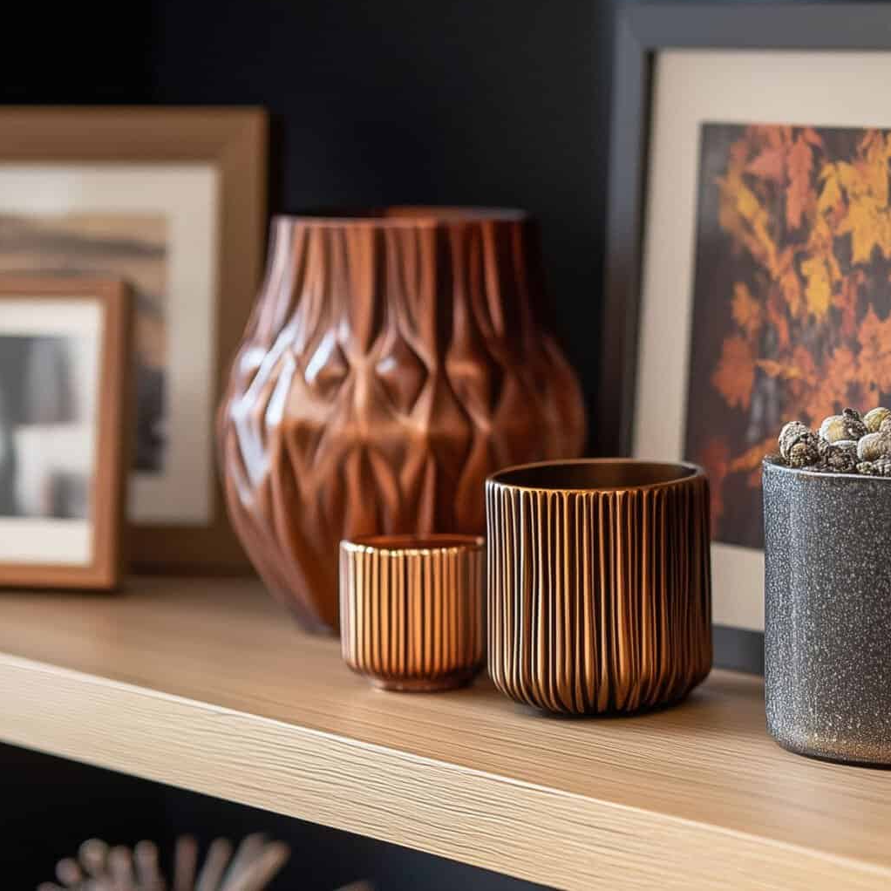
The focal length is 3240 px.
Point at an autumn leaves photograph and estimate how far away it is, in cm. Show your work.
Location: (806, 292)
Endpoints: (722, 541), (864, 132)
Size in pixels = √((864 − 722)² + (541 − 132)²) = 433 px
Real size ≈ 18.5 cm
Distance = focal length × real size ÷ size in pixels = 3240 × 18.5 ÷ 433 = 138.4 cm
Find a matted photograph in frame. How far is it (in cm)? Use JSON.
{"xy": [828, 236], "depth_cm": 137.2}
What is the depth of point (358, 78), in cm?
166.4
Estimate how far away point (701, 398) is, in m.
1.412
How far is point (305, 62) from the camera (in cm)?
169.0
